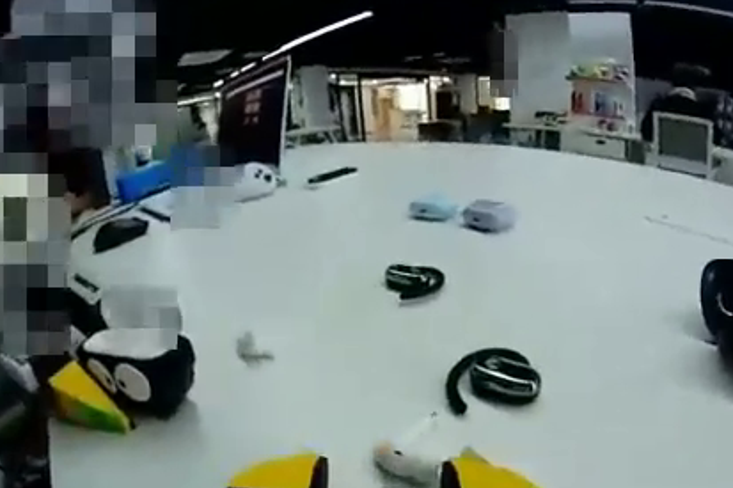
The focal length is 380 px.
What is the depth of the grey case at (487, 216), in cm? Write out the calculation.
Physical size: about 5.2 cm
Edge pixels: (462, 213), (513, 219)
Apparent size = sqrt((513 - 462)^2 + (219 - 213)^2) = 51 px
Depth = focal length * physical size / apparent size = 380 * 5.2 / 51 = 38.7 cm
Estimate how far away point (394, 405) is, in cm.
16.0
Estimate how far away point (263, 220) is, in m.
0.464
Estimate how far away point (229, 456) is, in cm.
13.4
